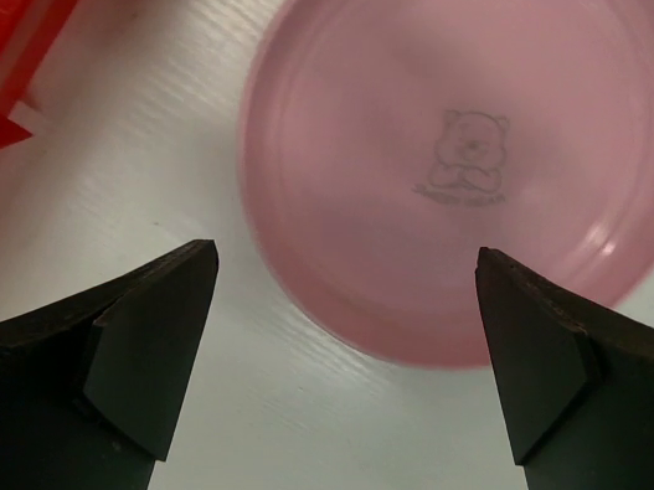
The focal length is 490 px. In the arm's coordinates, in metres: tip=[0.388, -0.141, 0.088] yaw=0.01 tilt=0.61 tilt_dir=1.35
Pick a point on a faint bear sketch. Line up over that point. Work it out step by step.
Faint bear sketch: pixel (470, 147)
Where the gripper would land: (323, 191)
Gap right in the picture ≈ 0.067 m
Gap up in the picture ≈ 0.019 m
Picture right, in the arm's axes = (cos(yaw), sin(yaw)) = (cos(0.01), sin(0.01)) = (1.000, 0.010)
Picture up, in the arm's axes = (-sin(yaw), cos(yaw)) = (-0.010, 1.000)
Move = gap right · picture right + gap up · picture up = 0.067 · (1.000, 0.010) + 0.019 · (-0.010, 1.000) = (0.067, 0.020) m
Target = tip + move = (0.388, -0.141) + (0.067, 0.020) = (0.455, -0.121) m
Length of the move = √(0.067² + 0.020²) = 0.070 m
Lined up to begin with (within 0.02 m)? 0.070 ≥ 0.02, so no
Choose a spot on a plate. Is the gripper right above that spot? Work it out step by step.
Plate: pixel (484, 73)
Where the gripper would land: (323, 191)
Gap right in the picture ≈ 0.071 m
Gap up in the picture ≈ 0.051 m
Picture right, in the arm's axes = (cos(yaw), sin(yaw)) = (cos(0.01), sin(0.01)) = (1.000, 0.010)
Picture up, in the arm's axes = (-sin(yaw), cos(yaw)) = (-0.010, 1.000)
Move = gap right · picture right + gap up · picture up = 0.071 · (1.000, 0.010) + 0.051 · (-0.010, 1.000) = (0.070, 0.052) m
Target = tip + move = (0.388, -0.141) + (0.070, 0.052) = (0.458, -0.089) m
Length of the move = √(0.070² + 0.052²) = 0.087 m
Lined up (within 0.02 m)? 0.087 ≥ 0.02, so no
